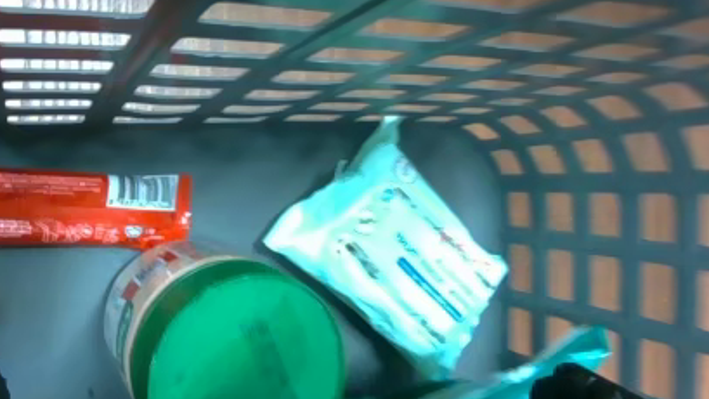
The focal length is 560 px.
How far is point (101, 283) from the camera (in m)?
0.236
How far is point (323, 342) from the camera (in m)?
0.178
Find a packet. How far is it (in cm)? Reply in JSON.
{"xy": [373, 235], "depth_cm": 25.7}
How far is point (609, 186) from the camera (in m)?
0.258
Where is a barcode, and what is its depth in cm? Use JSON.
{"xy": [137, 191], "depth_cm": 22.9}
